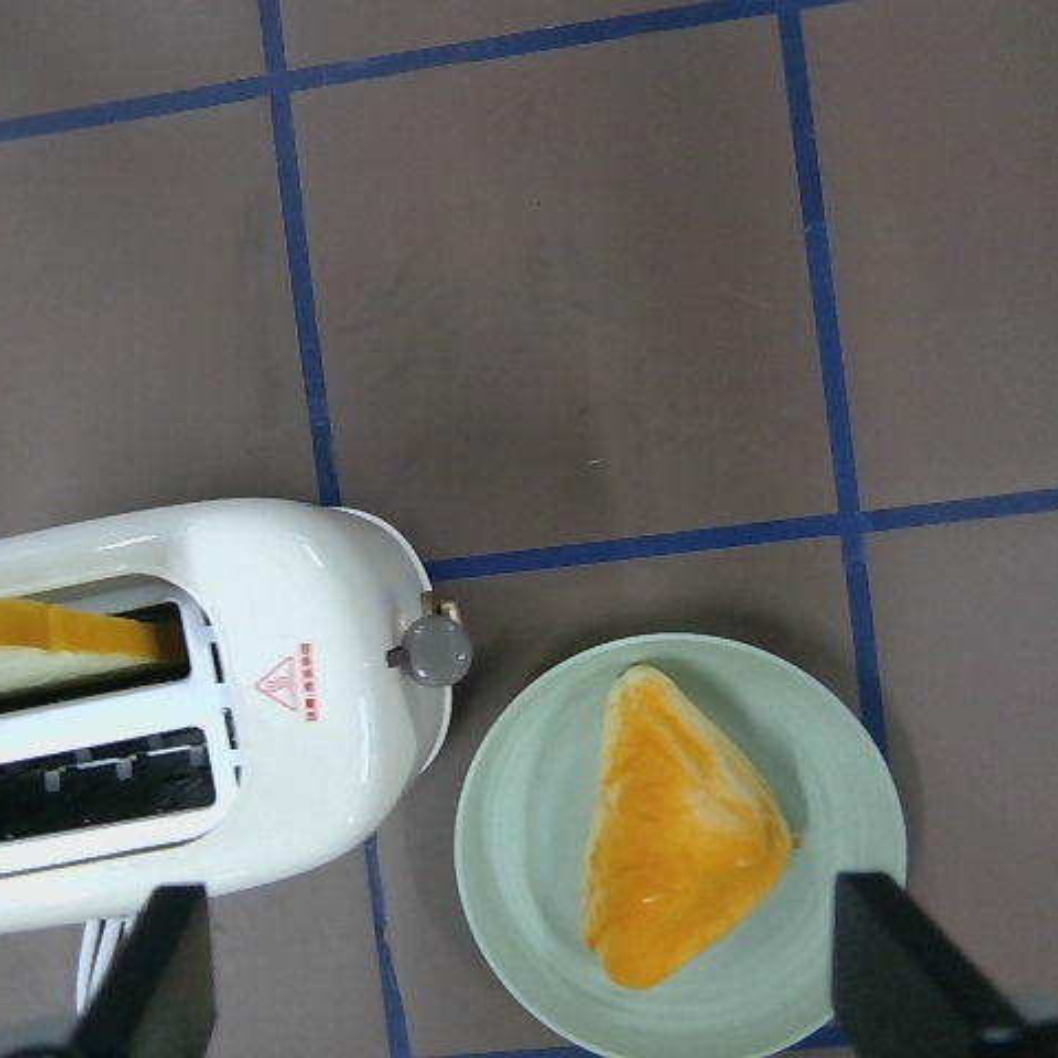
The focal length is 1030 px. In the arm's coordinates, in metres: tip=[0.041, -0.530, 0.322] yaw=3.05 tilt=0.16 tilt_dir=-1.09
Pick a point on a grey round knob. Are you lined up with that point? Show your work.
Grey round knob: pixel (437, 649)
Where the gripper would land: (529, 667)
Gap right in the picture: about -0.029 m
Gap up in the picture: about 0.022 m
Picture right, in the arm's axes = (cos(yaw), sin(yaw)) = (cos(3.05), sin(3.05)) = (-0.996, 0.091)
Picture up, in the arm's axes = (-sin(yaw), cos(yaw)) = (-0.091, -0.996)
Move = gap right * picture right + gap up * picture up = -0.029 * (-0.996, 0.091) + 0.022 * (-0.091, -0.996) = (0.027, -0.025) m
Target = tip + move = (0.041, -0.530) + (0.027, -0.025) = (0.068, -0.555) m
Distance to move = sqrt(0.027^2 + (-0.025)^2) = 0.037 m
Lined up (within 0.02 m)? 0.037 >= 0.02, so no
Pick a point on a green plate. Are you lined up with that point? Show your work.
Green plate: pixel (754, 992)
Where the gripper would land: (529, 667)
Gap right in the picture: about 0.099 m
Gap up in the picture: about -0.152 m
Picture right, in the arm's axes = (cos(yaw), sin(yaw)) = (cos(3.05), sin(3.05)) = (-0.996, 0.091)
Picture up, in the arm's axes = (-sin(yaw), cos(yaw)) = (-0.091, -0.996)
Move = gap right * picture right + gap up * picture up = 0.099 * (-0.996, 0.091) + (-0.152) * (-0.091, -0.996) = (-0.085, 0.160) m
Target = tip + move = (0.041, -0.530) + (-0.085, 0.160) = (-0.044, -0.370) m
Distance to move = sqrt((-0.085)^2 + 0.160^2) = 0.181 m
Lined up (within 0.02 m)? 0.181 >= 0.02, so no
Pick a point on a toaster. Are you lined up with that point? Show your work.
Toaster: pixel (5, 814)
Where the gripper would land: (529, 667)
Gap right in the picture: about -0.196 m
Gap up in the picture: about -0.040 m
Picture right, in the arm's axes = (cos(yaw), sin(yaw)) = (cos(3.05), sin(3.05)) = (-0.996, 0.091)
Picture up, in the arm's axes = (-sin(yaw), cos(yaw)) = (-0.091, -0.996)
Move = gap right * picture right + gap up * picture up = -0.196 * (-0.996, 0.091) + (-0.040) * (-0.091, -0.996) = (0.199, 0.022) m
Target = tip + move = (0.041, -0.530) + (0.199, 0.022) = (0.240, -0.508) m
Distance to move = sqrt(0.199^2 + 0.022^2) = 0.200 m
Lined up (within 0.02 m)? 0.200 >= 0.02, so no
